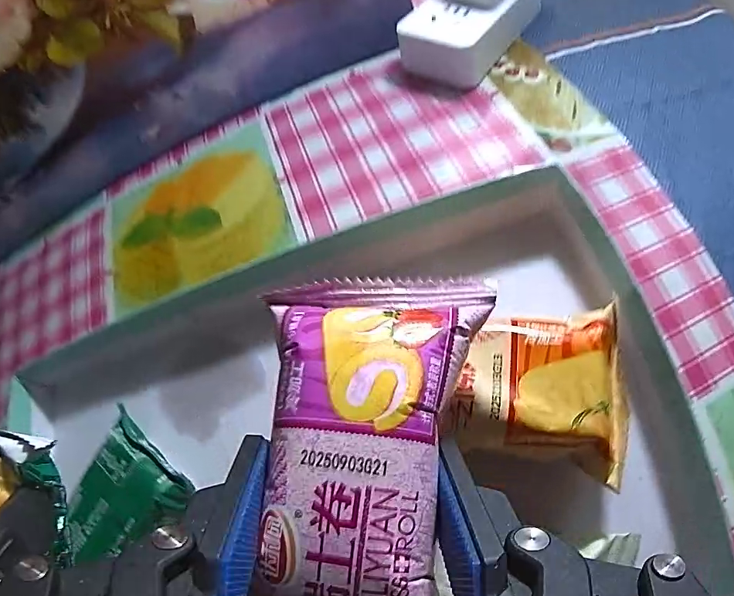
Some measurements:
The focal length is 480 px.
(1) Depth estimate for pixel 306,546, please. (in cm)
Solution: It's roughly 8.9 centimetres from the lens.
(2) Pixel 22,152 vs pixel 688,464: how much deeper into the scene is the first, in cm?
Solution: Pixel 22,152 is 11.5 centimetres farther back.
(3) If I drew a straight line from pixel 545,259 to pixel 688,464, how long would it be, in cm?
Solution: Around 10.2 centimetres.
